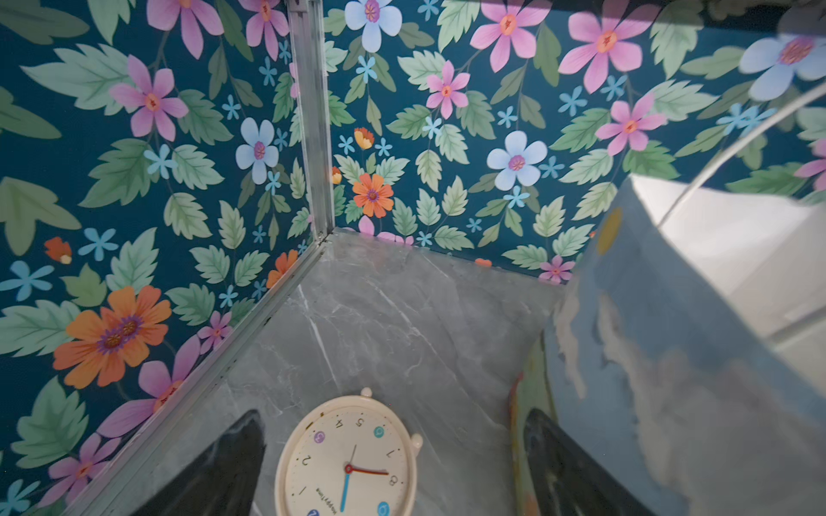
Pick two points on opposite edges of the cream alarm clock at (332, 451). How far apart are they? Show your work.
Real span ≈ 12.4 cm
Edges: (282, 451), (418, 451)
Apparent span = 418 - 282 = 136 px
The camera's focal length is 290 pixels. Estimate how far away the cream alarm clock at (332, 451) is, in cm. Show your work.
Distance = focal length · real span / apparent span = 290 · 12.4 / 136 = 26.4 cm
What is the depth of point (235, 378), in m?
0.348
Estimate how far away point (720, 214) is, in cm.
18.9
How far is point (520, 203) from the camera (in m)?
0.502
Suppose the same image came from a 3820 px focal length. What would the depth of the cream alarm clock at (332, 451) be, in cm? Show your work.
Distance = focal length · real span / apparent span = 3820 · 12.4 / 136 = 348.3 cm
